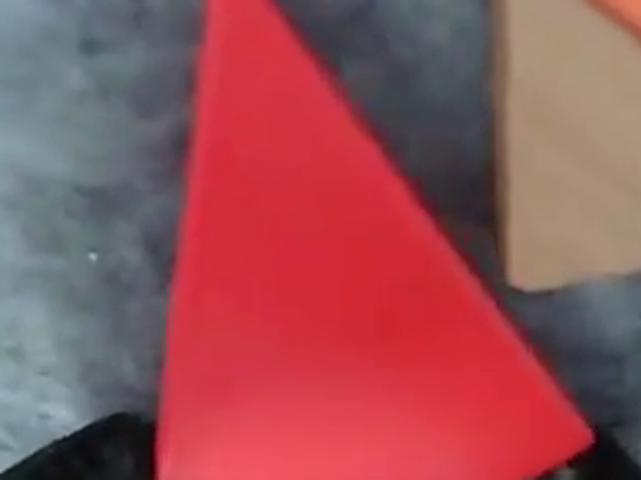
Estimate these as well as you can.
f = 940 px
Query: Distance between the plain wood triangle at pixel x=611, y=172 and the red triangle at pixel x=321, y=317 please
1. 0.9cm
2. 3.0cm
3. 1.6cm
4. 0.5cm
Result: 2.
Query: Please compute the straight-line distance between point x=83, y=90 and point x=211, y=354.
1. 3.1cm
2. 5.8cm
Result: 1.
Query: Checking: how far is the red triangle at pixel x=321, y=317 from my camera right now?
1. 14.7cm
2. 22.4cm
3. 6.3cm
4. 9.6cm
Result: 4.
